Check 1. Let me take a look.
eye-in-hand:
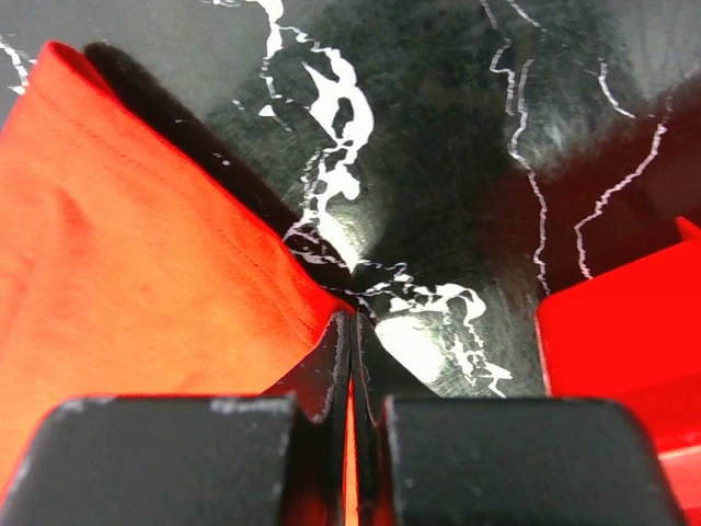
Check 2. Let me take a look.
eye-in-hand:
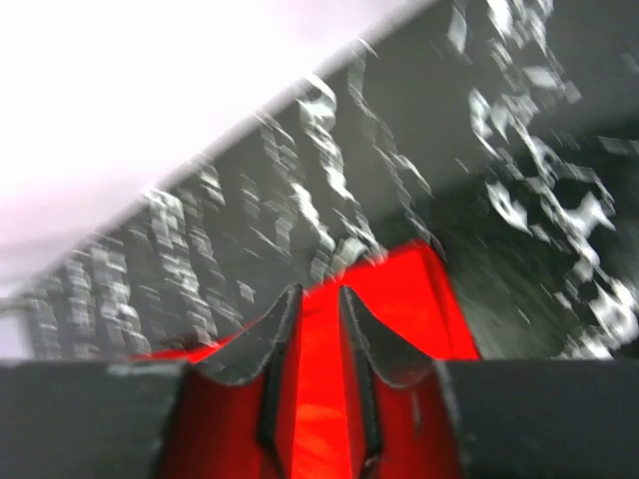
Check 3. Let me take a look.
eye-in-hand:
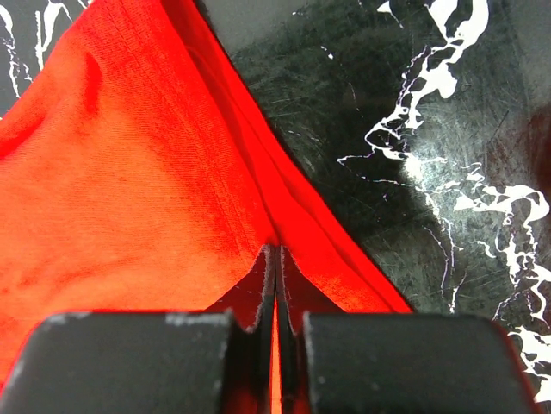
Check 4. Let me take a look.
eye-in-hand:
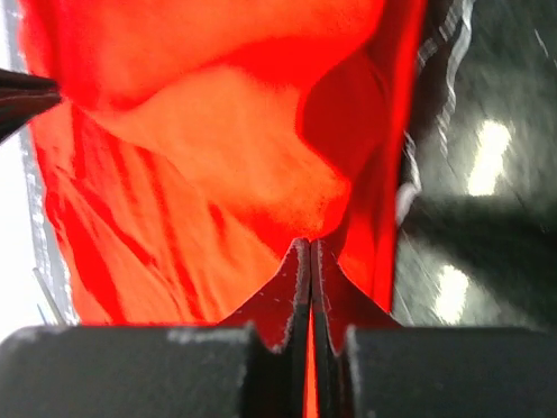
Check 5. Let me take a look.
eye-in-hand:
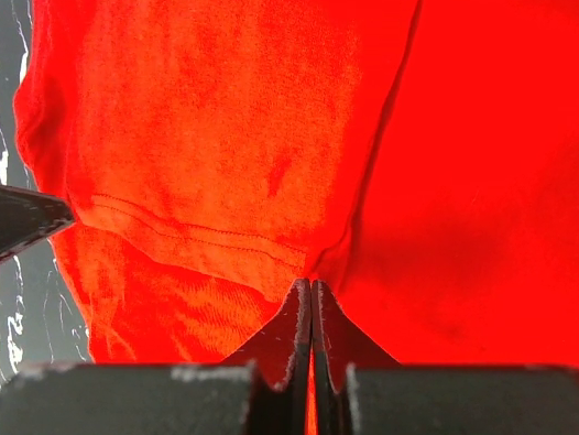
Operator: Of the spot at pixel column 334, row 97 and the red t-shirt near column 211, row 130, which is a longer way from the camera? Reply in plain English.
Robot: Of the spot at pixel column 334, row 97 and the red t-shirt near column 211, row 130, the more remote from the camera is the red t-shirt near column 211, row 130.
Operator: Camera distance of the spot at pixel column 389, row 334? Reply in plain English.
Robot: From the viewpoint of this photo, the spot at pixel column 389, row 334 is 0.148 meters away.
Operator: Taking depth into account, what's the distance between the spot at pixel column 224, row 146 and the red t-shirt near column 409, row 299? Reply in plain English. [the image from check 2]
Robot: Measured in 3D, the distance from the spot at pixel column 224, row 146 to the red t-shirt near column 409, row 299 is 0.208 meters.
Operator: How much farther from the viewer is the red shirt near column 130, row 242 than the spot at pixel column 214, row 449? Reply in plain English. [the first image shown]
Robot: How much farther the red shirt near column 130, row 242 is than the spot at pixel column 214, row 449 from the camera: 0.118 meters.
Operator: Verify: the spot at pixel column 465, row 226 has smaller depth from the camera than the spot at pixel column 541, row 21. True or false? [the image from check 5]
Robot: False.
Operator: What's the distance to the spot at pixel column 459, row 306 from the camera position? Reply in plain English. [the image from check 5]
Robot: The spot at pixel column 459, row 306 lies at roughly 0.131 meters from the camera.
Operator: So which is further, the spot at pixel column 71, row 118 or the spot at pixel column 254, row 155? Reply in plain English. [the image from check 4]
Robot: Between the spot at pixel column 71, row 118 and the spot at pixel column 254, row 155, the one lying at greater depth is the spot at pixel column 71, row 118.
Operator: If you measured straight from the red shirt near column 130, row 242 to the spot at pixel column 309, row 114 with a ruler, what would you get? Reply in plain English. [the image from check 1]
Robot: The estimated distance from the spot at pixel column 309, row 114 to the red shirt near column 130, row 242 is 0.079 meters.
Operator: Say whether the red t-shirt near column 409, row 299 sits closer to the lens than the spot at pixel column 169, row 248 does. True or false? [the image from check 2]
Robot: True.
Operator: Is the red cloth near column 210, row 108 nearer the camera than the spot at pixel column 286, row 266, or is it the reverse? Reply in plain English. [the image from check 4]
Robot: Of the red cloth near column 210, row 108 and the spot at pixel column 286, row 266, the camera is closer to the spot at pixel column 286, row 266.
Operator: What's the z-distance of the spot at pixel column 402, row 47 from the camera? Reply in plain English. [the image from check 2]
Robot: The estimated depth of the spot at pixel column 402, row 47 from the camera is 0.243 meters.
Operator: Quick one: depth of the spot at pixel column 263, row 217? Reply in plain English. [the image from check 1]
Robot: Seen from the camera, the spot at pixel column 263, row 217 lies at a depth of 0.143 meters.
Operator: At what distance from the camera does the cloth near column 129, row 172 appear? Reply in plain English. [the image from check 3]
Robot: Relative to the camera, the cloth near column 129, row 172 sits at a depth of 0.154 meters.
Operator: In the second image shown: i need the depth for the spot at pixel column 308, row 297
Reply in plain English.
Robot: From the lens, the spot at pixel column 308, row 297 is about 0.305 meters away.
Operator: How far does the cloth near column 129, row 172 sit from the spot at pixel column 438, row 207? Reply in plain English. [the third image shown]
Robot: The distance of the spot at pixel column 438, row 207 from the cloth near column 129, row 172 is about 0.134 meters.
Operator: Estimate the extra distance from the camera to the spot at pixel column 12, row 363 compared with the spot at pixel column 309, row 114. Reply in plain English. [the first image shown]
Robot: From the viewpoint, the spot at pixel column 12, row 363 is farther than the spot at pixel column 309, row 114 by approximately 0.061 meters.
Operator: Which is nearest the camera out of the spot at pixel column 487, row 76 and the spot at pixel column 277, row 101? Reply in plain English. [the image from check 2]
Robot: Measured from the camera, the closer of the spot at pixel column 487, row 76 and the spot at pixel column 277, row 101 is the spot at pixel column 487, row 76.
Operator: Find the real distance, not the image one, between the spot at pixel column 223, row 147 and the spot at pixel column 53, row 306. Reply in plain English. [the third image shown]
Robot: The estimated distance from the spot at pixel column 53, row 306 to the spot at pixel column 223, row 147 is 0.159 meters.
